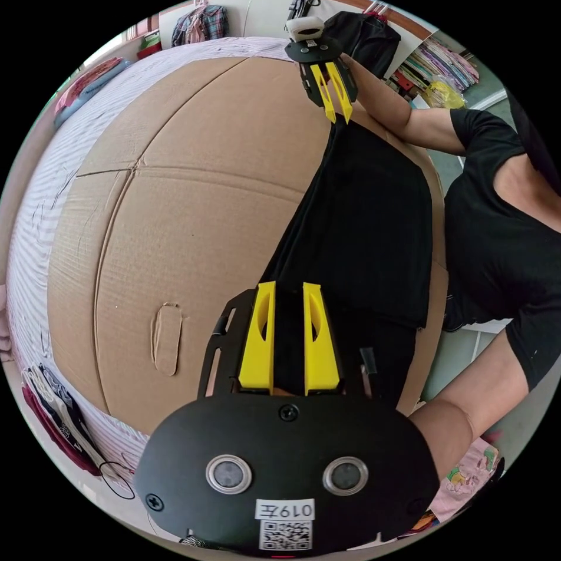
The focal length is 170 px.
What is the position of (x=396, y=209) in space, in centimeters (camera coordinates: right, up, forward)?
(25.1, 15.7, 29.1)

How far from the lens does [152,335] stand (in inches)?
9.35

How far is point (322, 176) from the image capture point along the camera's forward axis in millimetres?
260

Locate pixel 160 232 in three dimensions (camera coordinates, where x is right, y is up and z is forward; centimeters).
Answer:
(-21.2, 8.6, 24.3)

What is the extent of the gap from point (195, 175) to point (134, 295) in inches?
9.81

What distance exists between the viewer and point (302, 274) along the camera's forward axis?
25.6 cm

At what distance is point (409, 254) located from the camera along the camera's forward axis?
29.9 cm

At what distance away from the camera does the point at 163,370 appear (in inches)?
9.33

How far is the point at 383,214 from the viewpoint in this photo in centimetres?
28.7

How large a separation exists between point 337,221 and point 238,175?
0.20 m

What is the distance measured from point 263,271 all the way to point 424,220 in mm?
407

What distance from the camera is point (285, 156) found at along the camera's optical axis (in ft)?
0.92

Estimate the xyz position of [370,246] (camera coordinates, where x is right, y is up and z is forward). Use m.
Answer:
(0.169, 0.066, 0.283)

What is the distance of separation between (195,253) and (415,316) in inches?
18.21

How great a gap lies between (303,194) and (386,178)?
0.695 ft

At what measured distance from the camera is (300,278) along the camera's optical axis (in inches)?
10.06

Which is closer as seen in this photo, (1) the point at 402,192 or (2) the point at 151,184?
(2) the point at 151,184

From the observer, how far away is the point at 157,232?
243mm

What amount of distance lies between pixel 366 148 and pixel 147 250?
50.5 cm
